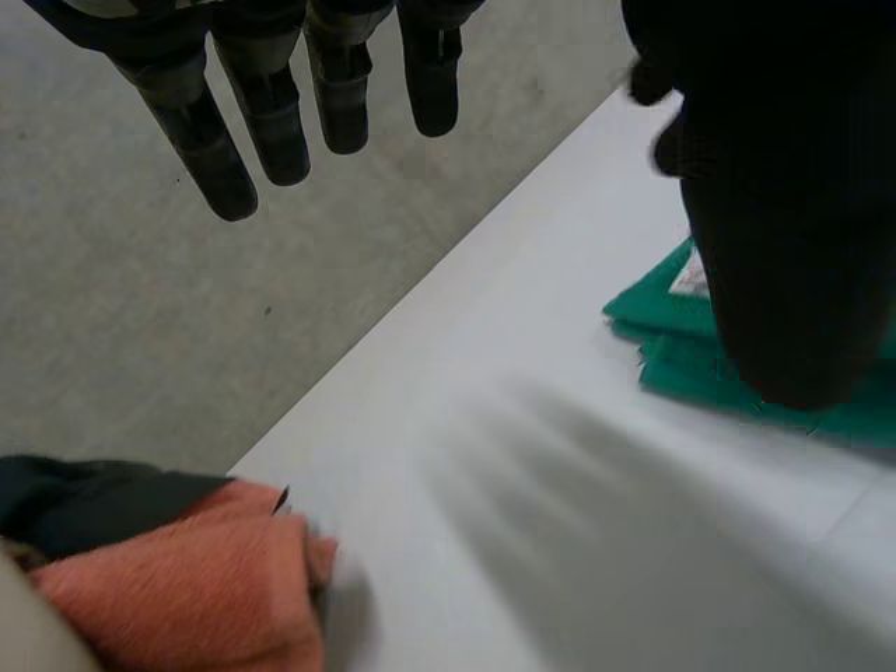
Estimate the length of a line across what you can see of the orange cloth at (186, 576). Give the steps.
Real span ~ 14.9 cm
Endpoints: (32, 576), (329, 576)
Span in the image = 329 - 32 = 297 px
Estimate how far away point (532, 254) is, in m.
0.49
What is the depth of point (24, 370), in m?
0.55
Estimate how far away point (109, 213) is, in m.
0.55
